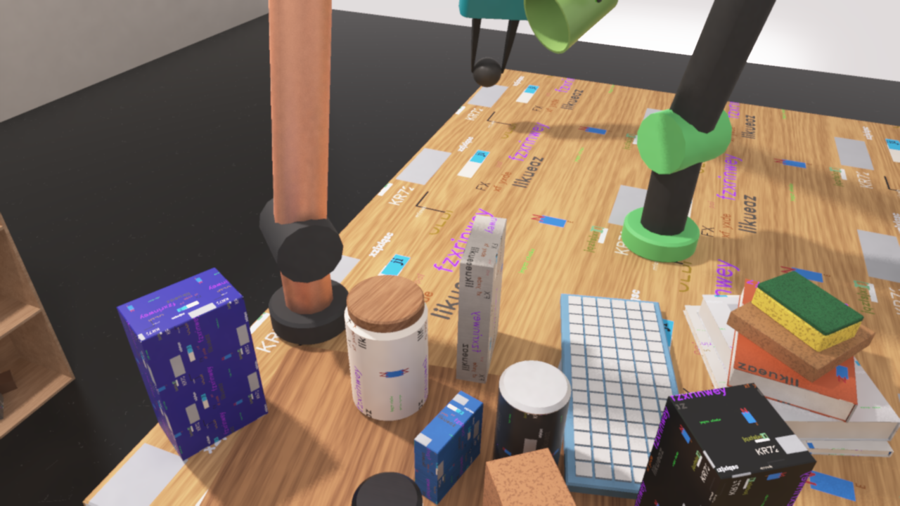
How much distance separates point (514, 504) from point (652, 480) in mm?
113

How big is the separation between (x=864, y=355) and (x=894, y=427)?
150 millimetres

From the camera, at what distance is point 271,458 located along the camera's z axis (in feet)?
2.18

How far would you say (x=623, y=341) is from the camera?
0.79 meters

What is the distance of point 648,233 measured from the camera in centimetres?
96.2

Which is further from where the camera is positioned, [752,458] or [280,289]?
[280,289]

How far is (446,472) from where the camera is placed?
0.61m

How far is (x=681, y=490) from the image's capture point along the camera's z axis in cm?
47.2

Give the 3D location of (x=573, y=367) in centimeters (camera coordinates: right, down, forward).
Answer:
(14.5, 13.4, 75.6)

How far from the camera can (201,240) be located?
2.60 m

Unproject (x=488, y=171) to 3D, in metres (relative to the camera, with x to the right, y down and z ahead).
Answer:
(0.070, -0.149, 1.186)

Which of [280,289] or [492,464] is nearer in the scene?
[492,464]

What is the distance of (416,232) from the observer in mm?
1018

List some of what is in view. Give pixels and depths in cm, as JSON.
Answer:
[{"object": "ball", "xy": [486, 72], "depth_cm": 123.5}]

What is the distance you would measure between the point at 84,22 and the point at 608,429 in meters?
4.19

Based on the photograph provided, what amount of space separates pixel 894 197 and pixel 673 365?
0.66 metres

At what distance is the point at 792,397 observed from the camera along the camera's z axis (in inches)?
26.79

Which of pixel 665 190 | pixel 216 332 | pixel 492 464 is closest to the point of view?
pixel 492 464
